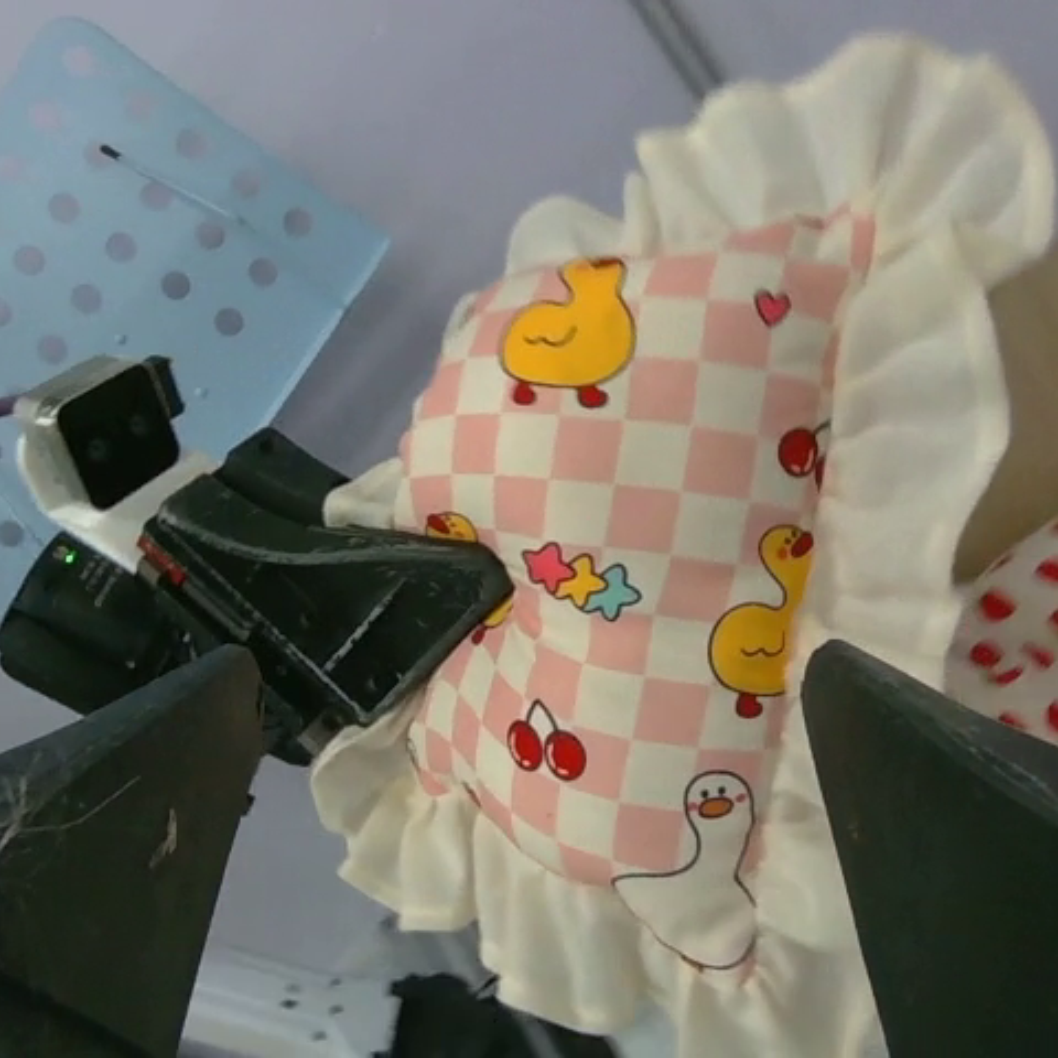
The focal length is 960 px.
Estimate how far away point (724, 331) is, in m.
0.239
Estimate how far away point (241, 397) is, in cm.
68.3
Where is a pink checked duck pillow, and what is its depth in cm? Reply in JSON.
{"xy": [706, 435], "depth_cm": 23.9}
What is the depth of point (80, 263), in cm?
65.1
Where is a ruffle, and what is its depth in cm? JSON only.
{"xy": [902, 142], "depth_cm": 24.0}
